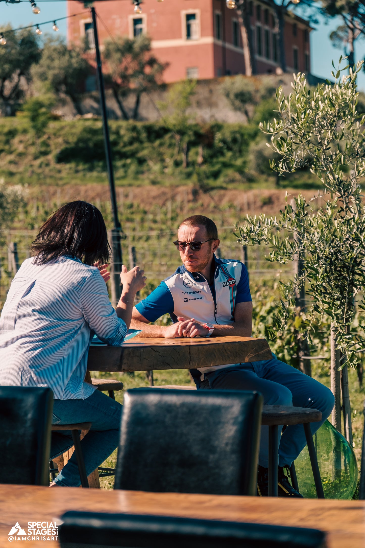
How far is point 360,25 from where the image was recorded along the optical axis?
49437 mm

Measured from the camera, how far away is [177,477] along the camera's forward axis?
10.2 feet

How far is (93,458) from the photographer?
5.10m

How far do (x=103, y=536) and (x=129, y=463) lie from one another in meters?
1.14

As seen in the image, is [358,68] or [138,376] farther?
[138,376]

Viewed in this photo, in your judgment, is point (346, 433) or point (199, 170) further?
point (199, 170)

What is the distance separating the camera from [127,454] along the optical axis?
323 cm

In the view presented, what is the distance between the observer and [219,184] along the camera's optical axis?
2694 inches

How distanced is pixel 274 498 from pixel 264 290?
38.4 ft

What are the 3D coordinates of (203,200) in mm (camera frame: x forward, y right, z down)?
(65375, 1136, -3915)

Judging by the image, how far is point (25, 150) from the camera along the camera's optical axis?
78.6 m

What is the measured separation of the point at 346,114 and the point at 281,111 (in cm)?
36

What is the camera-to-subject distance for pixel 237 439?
308 centimetres

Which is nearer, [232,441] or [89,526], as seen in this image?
[89,526]

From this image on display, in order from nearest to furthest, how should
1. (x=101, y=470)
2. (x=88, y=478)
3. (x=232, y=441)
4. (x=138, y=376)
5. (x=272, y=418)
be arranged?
(x=232, y=441)
(x=272, y=418)
(x=88, y=478)
(x=101, y=470)
(x=138, y=376)

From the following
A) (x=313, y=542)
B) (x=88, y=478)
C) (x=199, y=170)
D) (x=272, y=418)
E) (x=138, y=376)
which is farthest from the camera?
(x=199, y=170)

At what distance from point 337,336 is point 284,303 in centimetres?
40

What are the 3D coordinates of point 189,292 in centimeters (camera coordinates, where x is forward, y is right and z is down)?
(625, 3, 10)

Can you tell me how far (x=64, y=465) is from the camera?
5.54 metres

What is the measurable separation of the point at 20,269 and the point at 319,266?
1926 millimetres

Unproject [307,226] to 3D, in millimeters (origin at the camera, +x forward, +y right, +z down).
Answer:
(6398, 656, -249)

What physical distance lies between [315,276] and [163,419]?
3.16m

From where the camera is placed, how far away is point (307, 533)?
1956mm
